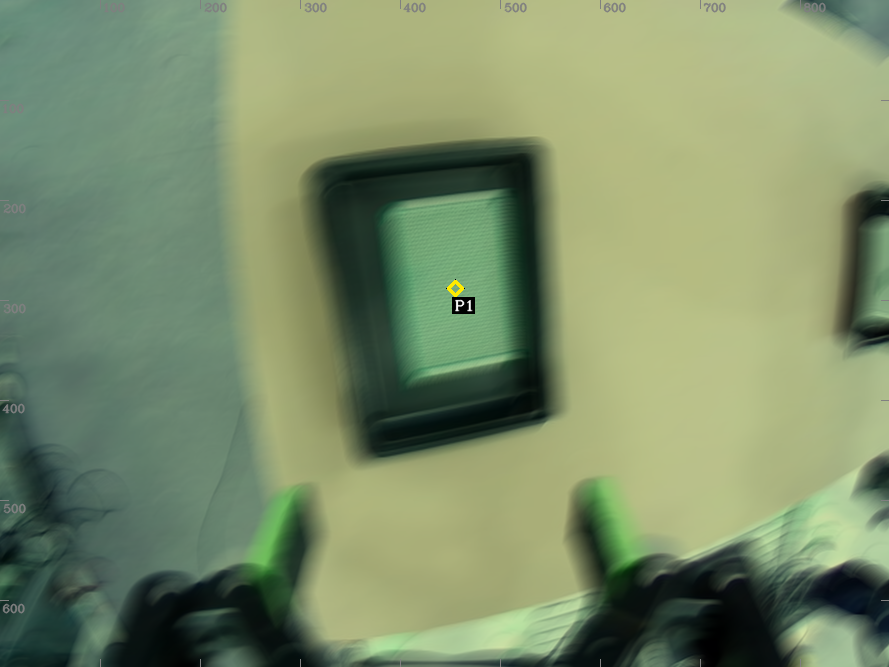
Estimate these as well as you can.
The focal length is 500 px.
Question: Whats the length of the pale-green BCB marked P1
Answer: 11.9 cm.

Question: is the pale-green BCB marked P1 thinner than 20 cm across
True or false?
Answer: True.

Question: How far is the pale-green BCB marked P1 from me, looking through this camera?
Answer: 33.0 cm.

